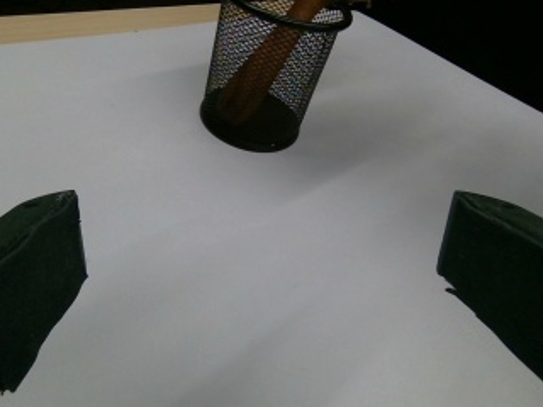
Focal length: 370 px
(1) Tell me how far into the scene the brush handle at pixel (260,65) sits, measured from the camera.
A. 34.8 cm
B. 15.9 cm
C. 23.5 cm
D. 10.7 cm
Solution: C
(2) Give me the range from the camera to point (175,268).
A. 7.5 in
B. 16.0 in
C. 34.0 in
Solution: A
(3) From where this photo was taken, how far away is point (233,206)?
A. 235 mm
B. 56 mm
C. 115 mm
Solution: A
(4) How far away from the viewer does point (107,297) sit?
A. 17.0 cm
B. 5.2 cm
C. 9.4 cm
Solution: A
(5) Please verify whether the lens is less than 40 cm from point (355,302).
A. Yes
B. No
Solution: A
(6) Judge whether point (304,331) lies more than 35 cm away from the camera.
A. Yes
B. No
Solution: B
